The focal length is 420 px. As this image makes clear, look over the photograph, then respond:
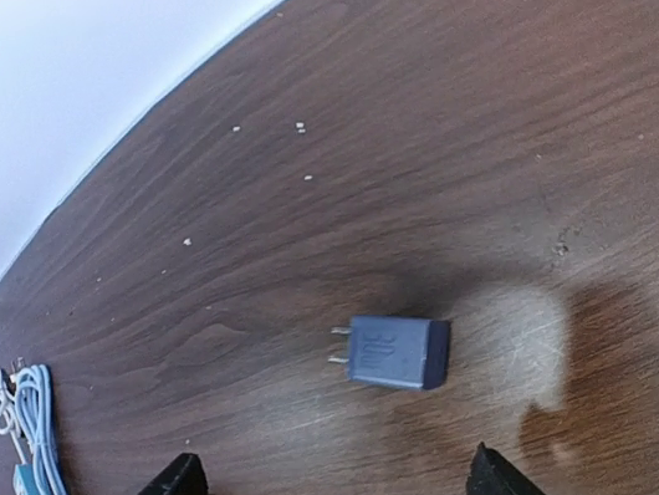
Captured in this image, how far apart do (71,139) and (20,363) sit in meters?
0.319

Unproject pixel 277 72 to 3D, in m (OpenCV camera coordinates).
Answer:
(-0.036, -0.121, 0.274)

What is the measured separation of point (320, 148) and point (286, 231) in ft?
0.168

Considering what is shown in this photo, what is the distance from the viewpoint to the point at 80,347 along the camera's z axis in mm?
354

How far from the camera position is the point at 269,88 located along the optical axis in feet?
0.901

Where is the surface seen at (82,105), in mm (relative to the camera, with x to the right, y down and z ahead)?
(-253, -146, 365)

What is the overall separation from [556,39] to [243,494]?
0.299m

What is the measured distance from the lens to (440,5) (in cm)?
21.2

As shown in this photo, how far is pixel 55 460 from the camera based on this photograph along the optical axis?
34.7cm

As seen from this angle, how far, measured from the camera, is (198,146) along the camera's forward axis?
0.999ft

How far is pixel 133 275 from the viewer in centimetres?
31.9

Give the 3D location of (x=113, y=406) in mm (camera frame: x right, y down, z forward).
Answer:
(-180, 132, 303)

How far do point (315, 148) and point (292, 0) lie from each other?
0.143 meters

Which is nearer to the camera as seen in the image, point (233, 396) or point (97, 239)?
point (233, 396)

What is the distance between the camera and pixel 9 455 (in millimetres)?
461

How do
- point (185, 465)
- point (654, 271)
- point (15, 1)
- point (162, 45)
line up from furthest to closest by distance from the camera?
point (162, 45) > point (15, 1) > point (654, 271) > point (185, 465)

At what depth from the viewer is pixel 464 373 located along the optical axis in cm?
16.6

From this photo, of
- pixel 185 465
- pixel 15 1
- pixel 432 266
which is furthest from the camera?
pixel 15 1

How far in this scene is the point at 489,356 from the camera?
16.3 cm

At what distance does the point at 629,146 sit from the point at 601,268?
5.5cm

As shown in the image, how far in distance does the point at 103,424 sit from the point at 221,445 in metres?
0.157

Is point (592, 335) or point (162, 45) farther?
point (162, 45)
